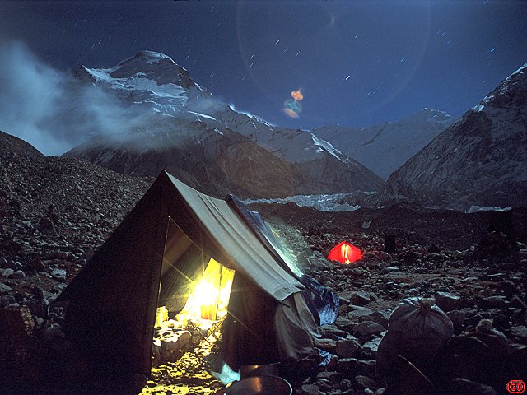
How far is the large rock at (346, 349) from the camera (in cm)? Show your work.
Endpoints: (335, 348), (361, 348)
True span ≈ 36.5 cm
Span in the image = 361 - 335 = 26 px
Focal length ≈ 310 px
Depth = focal length · true span / span in the image = 310 · 36.5 / 26 = 435.2 cm
